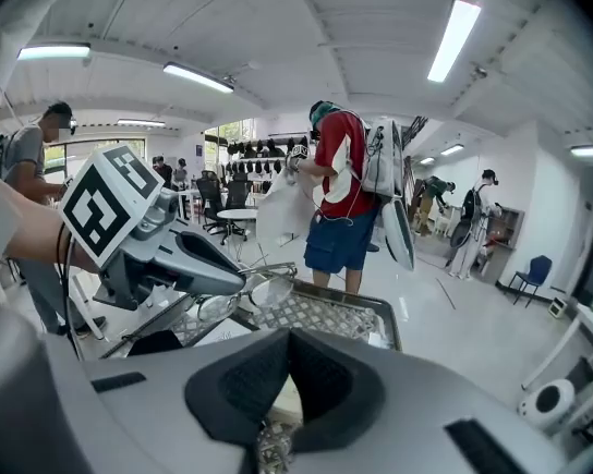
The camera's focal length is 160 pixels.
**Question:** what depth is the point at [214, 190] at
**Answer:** Approximately 261.1 centimeters.

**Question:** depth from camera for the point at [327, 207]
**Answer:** It's roughly 89.7 centimeters from the lens.

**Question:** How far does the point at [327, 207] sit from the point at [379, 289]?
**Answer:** 131.7 centimeters

